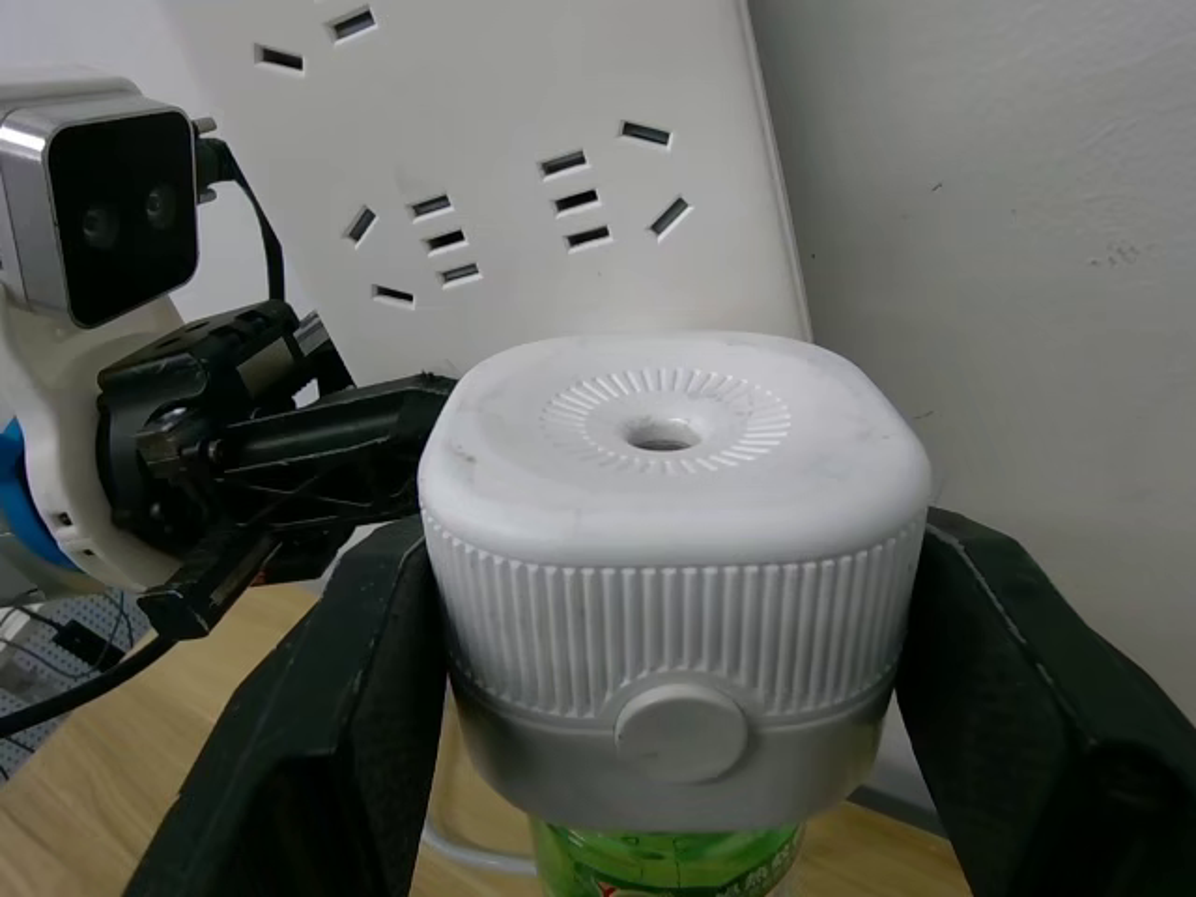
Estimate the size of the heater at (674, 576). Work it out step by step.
True size: about 6.3 cm
Opposite edges: (674, 333), (674, 832)
Apparent size = 832 - 333 = 499 px
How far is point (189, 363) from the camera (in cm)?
13.5
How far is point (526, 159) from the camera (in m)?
0.105
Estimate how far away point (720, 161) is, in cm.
10.2
